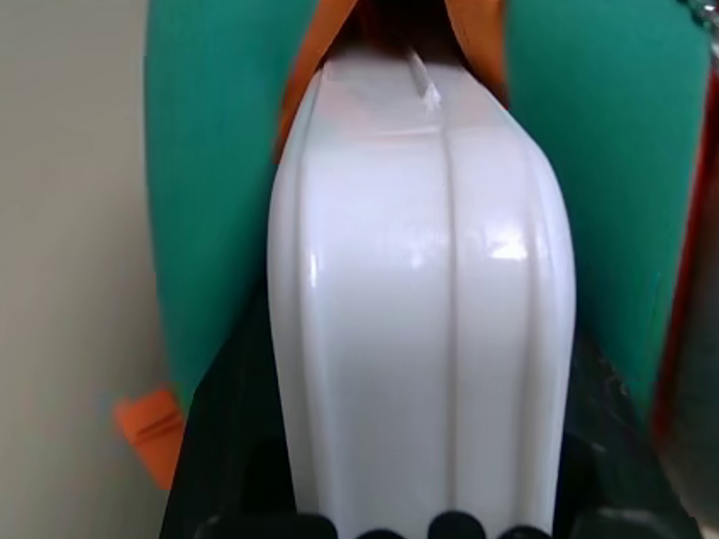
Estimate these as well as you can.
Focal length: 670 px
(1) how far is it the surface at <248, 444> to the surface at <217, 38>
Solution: The distance from the surface at <248, 444> to the surface at <217, 38> is 6cm.
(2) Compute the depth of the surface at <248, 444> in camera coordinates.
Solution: The camera's distance to the surface at <248, 444> comes out to 8cm.
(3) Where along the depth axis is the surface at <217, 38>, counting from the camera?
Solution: The depth of the surface at <217, 38> is 10cm.
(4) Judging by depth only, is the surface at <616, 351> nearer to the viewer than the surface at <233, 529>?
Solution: no
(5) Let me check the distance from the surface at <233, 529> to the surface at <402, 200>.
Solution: In the real scene, the surface at <233, 529> and the surface at <402, 200> are separated by 4cm, point to point.
